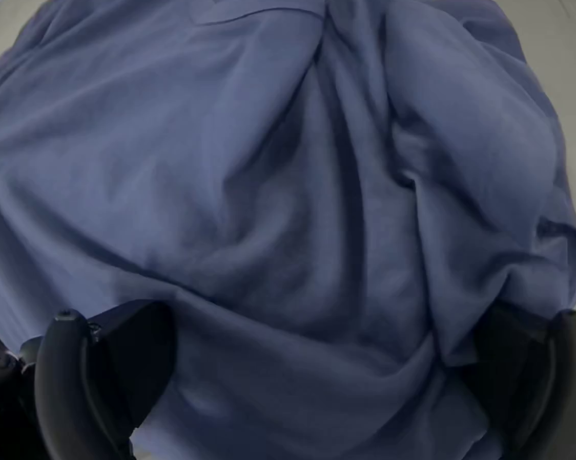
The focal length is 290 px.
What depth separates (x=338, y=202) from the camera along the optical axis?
99mm

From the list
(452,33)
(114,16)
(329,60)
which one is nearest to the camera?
(452,33)

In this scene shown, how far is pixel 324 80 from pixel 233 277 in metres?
0.082

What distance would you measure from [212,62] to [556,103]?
185 mm

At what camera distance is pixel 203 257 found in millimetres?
98

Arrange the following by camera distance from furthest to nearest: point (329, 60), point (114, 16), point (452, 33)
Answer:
point (114, 16) → point (329, 60) → point (452, 33)

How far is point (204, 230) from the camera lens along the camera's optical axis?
0.329 feet

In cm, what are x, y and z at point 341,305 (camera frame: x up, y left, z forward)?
(-2.6, -1.7, 9.5)

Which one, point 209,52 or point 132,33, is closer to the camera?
point 209,52

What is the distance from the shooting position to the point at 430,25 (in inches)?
3.18

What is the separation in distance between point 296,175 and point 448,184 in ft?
0.178

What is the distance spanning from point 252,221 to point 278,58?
60 mm

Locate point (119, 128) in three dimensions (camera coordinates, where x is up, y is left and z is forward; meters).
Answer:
(0.042, 0.079, 0.114)

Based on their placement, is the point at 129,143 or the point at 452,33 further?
the point at 129,143

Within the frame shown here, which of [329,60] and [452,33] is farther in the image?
[329,60]

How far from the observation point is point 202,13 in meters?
0.119

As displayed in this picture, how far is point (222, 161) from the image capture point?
0.320ft

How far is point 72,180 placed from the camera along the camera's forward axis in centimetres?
11.3

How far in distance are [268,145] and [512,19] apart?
0.625 feet

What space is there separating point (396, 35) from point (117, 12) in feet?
0.539

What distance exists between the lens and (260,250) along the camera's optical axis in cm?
9.6

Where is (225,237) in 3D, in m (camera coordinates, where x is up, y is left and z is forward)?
(-0.003, 0.021, 0.098)

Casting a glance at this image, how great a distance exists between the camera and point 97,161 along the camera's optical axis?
0.370ft
